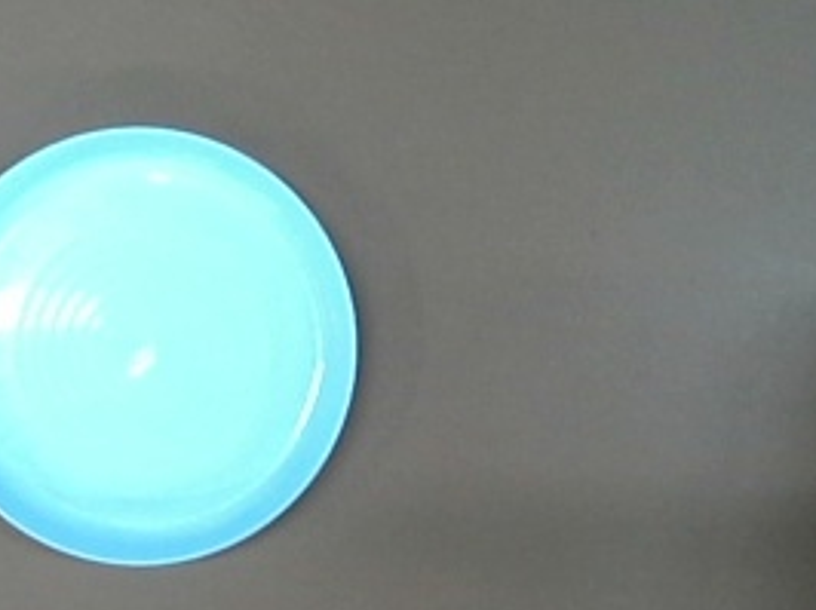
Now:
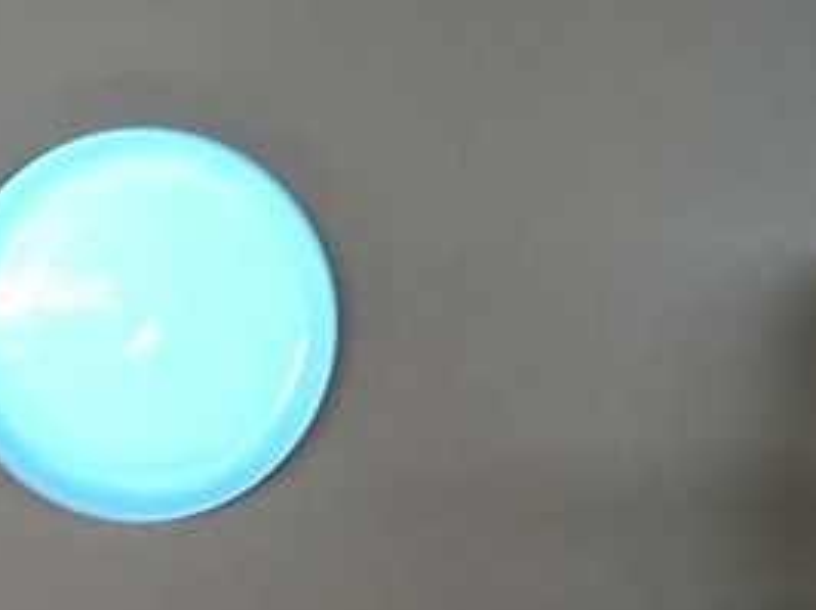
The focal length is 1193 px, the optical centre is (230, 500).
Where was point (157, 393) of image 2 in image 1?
[154, 423]
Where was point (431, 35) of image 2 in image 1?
[467, 32]
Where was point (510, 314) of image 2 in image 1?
[548, 343]
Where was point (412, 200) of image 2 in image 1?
[442, 215]
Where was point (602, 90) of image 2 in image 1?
[655, 99]
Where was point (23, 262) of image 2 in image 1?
[7, 272]
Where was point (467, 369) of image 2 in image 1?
[499, 403]
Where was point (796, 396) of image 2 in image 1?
out of view
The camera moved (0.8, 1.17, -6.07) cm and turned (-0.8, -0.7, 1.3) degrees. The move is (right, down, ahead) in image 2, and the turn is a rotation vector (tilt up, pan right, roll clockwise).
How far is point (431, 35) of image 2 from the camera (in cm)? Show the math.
Same point in image 1: (467, 32)
Lens distortion: small
Without the rotation = (467, 32) rotated by (0.8, 0.7, -1.3) degrees = (473, 6)
Parallax in x = 473 - 431 = 42 px
Pixels from centre = 473 - 230 = 243 px
Depth = (focal length · move right - pixels from centre · move ahead) / parallax = (1193 · 0.8 - 243 · (-6.07)) / 42 = (954.4 - (-1475.01)) / 42 = 2429.41 / 42 = 57.8 cm
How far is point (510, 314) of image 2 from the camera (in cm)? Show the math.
Same point in image 1: (548, 343)
Lens distortion: small
Without the rotation = (548, 343) rotated by (0.8, 0.7, -1.3) degrees = (560, 318)
Parallax in x = 560 - 510 = 50 px
Pixels from centre = 560 - 230 = 330 px
Depth = (focal length · move right - pixels from centre · move ahead) / parallax = (1193 · 0.8 - 330 · (-6.07)) / 50 = (954.4 - (-2003.1)) / 50 = 2957.5 / 50 = 59.1 cm
